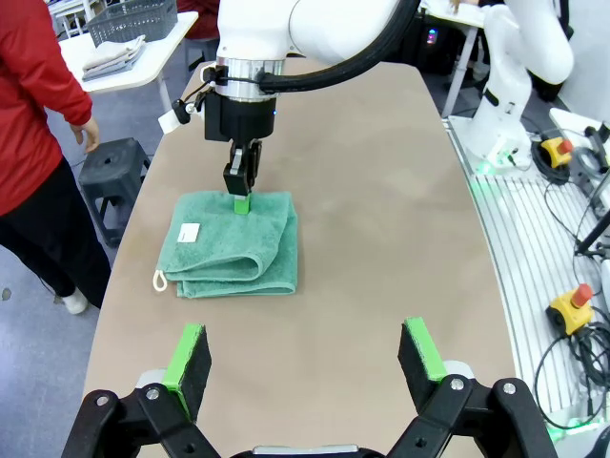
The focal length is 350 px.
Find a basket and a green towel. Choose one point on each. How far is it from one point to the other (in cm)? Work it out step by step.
Basket: at (121, 23), depth: about 92.1 cm
Green towel: at (242, 253), depth: about 46.8 cm
Offset across the image: about 93.8 cm
Depth offset = 92.1 - 46.8 = 45.3 cm
Distance = sqrt(offset across the image^2 + depth offset^2) = sqrt(93.8^2 + 45.3^2) = 104.2 cm
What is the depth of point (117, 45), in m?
0.867
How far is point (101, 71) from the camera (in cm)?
83.9
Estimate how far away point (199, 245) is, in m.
0.487
